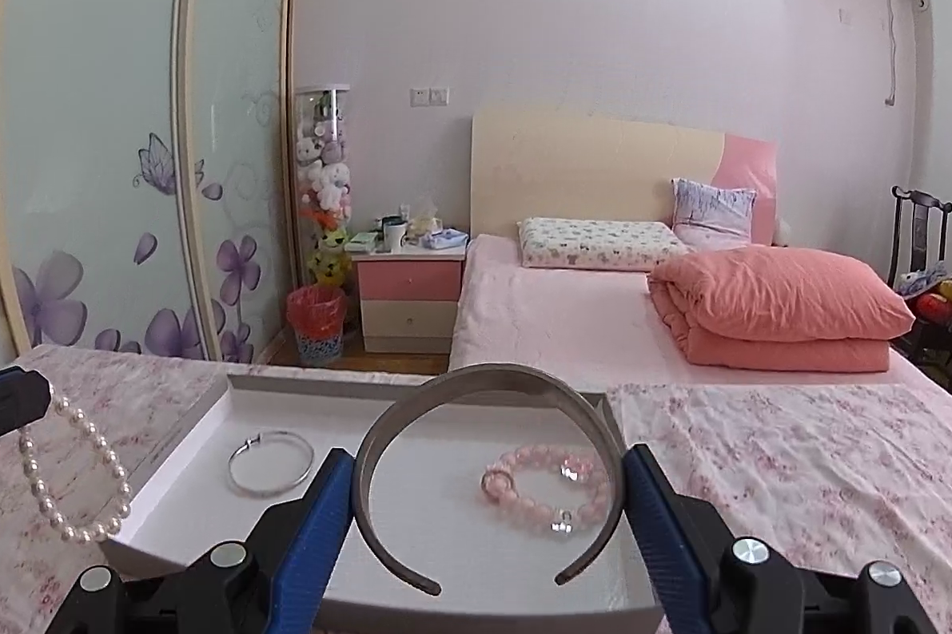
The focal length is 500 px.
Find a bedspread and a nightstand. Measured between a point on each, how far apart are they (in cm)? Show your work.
Bedspread: pixel (738, 450), depth ≈ 36.1 cm
Nightstand: pixel (409, 291), depth ≈ 204.7 cm
Difference in the image plane ≈ 60.0 cm
Depth difference = 204.7 − 36.1 = 168.6 cm
Total distance = √(difference in the image plane² + depth difference²) = √(60.0² + 168.6²) = 179.0 cm
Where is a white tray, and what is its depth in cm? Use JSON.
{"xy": [432, 515], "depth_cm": 30.0}
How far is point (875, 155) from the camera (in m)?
2.060
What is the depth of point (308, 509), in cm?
8.9
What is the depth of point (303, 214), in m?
2.140
